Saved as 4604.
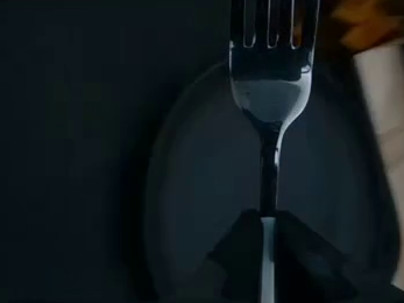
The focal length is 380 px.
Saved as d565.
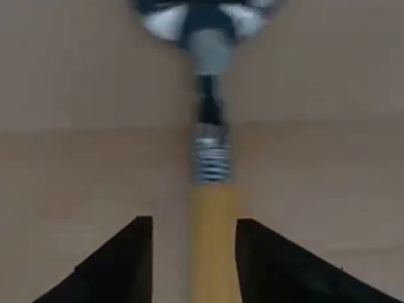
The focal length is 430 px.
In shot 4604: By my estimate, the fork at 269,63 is 10.0 cm from the camera.
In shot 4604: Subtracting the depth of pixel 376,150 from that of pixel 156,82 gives -9.6 cm.
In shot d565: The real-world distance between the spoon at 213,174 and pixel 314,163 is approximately 3.8 cm.
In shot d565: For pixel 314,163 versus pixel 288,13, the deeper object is pixel 314,163.
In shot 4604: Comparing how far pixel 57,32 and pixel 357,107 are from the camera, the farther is pixel 357,107.
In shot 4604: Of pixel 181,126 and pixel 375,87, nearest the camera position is pixel 181,126.
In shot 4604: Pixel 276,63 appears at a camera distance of 10.0 cm.
